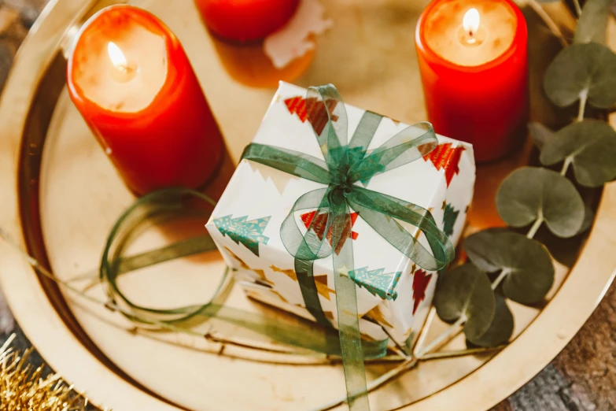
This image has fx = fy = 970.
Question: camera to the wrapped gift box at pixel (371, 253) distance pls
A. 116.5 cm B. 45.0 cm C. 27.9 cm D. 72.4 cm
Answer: B.

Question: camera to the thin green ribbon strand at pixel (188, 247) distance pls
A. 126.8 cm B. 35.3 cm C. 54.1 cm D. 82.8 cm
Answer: C.

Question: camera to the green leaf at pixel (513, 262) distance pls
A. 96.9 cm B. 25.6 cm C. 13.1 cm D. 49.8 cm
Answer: D.

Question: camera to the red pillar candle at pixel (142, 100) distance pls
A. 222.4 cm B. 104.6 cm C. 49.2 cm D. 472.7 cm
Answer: C.

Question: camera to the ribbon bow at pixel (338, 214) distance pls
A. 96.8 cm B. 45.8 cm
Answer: B.

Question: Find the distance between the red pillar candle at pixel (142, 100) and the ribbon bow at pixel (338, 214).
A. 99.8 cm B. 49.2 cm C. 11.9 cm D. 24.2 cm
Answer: C.

